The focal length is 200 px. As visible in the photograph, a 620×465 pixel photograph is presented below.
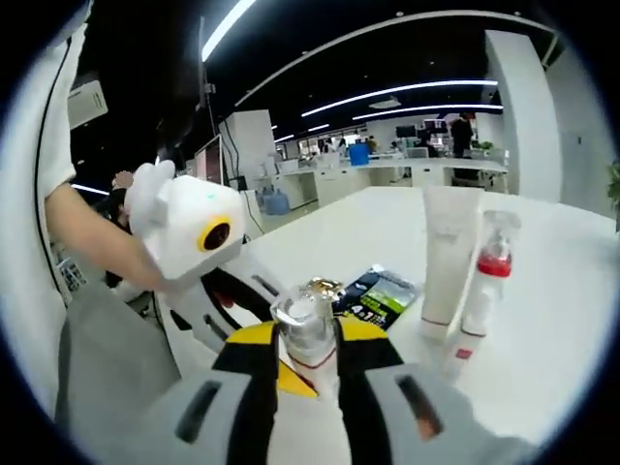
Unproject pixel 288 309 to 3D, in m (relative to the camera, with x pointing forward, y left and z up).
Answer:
(0.108, 0.011, -0.044)

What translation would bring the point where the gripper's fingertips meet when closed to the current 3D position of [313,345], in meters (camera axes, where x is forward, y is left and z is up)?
(-0.026, 0.008, -0.009)

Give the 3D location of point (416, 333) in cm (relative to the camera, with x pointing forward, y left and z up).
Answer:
(21.3, -14.0, -13.3)

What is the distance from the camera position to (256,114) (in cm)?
425.4

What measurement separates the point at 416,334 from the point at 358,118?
6107mm

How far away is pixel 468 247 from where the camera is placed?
0.471 feet

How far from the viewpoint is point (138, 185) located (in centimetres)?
8.7

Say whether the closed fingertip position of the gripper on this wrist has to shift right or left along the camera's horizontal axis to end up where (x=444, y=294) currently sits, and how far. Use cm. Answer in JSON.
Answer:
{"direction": "right", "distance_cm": 13.1}

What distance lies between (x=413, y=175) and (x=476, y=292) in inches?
91.51

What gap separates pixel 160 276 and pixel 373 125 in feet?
20.150

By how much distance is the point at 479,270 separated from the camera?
0.427ft

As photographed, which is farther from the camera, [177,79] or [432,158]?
[432,158]

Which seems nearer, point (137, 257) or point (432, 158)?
point (137, 257)

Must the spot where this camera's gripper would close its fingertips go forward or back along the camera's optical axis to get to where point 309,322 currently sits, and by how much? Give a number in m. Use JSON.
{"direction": "back", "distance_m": 0.030}

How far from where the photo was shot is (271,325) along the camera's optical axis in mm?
101

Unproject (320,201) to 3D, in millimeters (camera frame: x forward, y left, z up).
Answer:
(3227, -191, 470)

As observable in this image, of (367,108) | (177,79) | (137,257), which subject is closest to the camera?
(137,257)

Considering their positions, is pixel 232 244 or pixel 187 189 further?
pixel 232 244

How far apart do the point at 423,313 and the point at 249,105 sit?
5234 millimetres

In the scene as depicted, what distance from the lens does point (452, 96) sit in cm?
346.9

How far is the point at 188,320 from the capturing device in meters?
0.113

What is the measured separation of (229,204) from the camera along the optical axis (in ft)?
0.390

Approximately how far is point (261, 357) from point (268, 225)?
3.292 meters

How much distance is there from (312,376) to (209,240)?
0.359 feet

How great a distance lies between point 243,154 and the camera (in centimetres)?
420.9

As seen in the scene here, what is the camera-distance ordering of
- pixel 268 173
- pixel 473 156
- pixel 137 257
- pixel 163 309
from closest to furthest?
pixel 137 257, pixel 163 309, pixel 473 156, pixel 268 173

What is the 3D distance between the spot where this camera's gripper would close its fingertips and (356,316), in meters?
0.171
